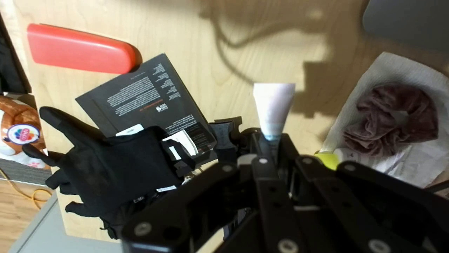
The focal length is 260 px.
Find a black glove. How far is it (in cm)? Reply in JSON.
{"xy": [129, 172], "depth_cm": 33.7}
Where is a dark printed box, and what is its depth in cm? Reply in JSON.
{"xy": [151, 105], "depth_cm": 31.9}
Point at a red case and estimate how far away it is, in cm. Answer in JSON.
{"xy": [80, 49], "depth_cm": 27.3}
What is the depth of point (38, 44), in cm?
27.0
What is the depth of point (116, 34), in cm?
28.0
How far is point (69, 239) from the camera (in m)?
1.233
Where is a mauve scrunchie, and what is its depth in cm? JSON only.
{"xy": [392, 119], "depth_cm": 29.6}
